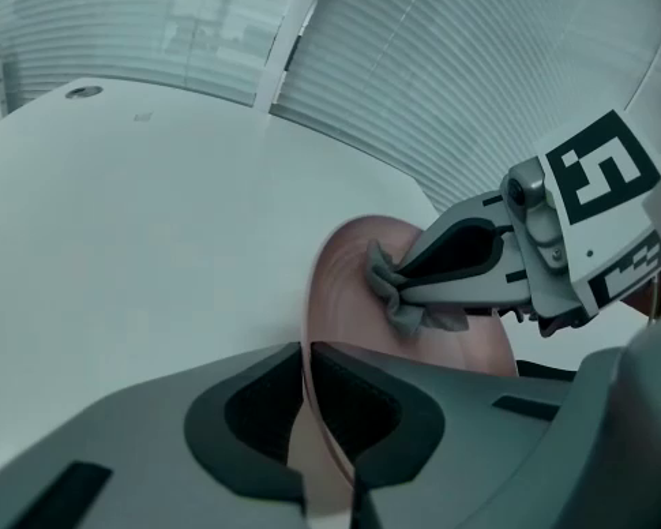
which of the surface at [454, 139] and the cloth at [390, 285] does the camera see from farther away The surface at [454, 139]
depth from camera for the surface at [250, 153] 21.5 cm
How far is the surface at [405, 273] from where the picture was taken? 17.3 cm
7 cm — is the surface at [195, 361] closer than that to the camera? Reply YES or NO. NO
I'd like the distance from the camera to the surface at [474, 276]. 12.6 cm
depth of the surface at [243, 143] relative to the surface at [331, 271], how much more 6.5 cm
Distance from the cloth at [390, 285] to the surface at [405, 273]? 1.7 cm
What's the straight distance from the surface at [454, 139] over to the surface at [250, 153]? 49.4 cm
